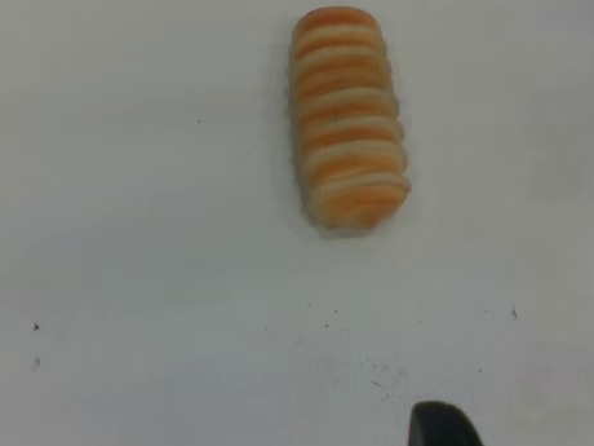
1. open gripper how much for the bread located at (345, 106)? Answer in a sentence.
My estimate is 6.3 centimetres.
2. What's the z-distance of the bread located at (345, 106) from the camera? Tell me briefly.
Approximately 46.3 centimetres.
